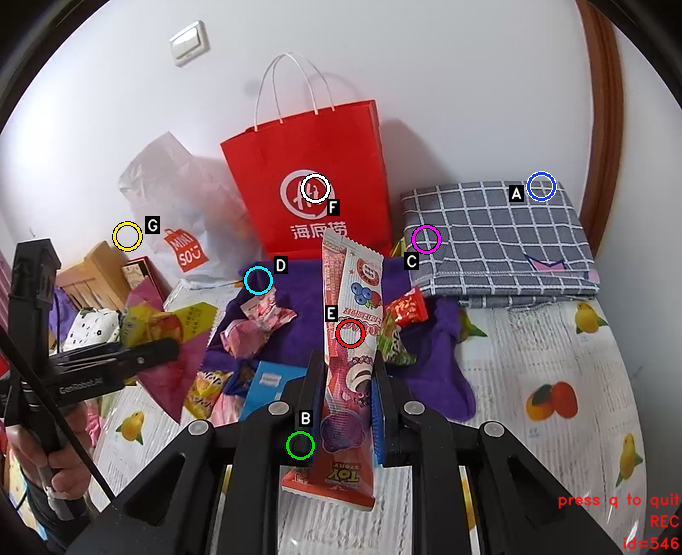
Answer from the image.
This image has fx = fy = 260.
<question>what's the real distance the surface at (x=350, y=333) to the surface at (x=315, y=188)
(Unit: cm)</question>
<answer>about 30.7 centimetres</answer>
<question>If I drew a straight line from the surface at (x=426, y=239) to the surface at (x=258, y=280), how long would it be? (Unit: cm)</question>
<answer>about 29.9 centimetres</answer>
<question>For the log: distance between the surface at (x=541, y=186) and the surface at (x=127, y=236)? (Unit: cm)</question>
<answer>about 114.2 centimetres</answer>
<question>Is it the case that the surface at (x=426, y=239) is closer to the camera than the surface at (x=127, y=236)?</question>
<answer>yes</answer>
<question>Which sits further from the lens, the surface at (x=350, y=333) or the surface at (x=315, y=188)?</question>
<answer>the surface at (x=315, y=188)</answer>
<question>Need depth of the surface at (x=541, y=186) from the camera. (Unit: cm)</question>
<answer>about 36.9 centimetres</answer>
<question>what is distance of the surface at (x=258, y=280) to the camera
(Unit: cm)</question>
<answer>about 46.1 centimetres</answer>
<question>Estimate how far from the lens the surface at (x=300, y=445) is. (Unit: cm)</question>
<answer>about 6.9 centimetres</answer>
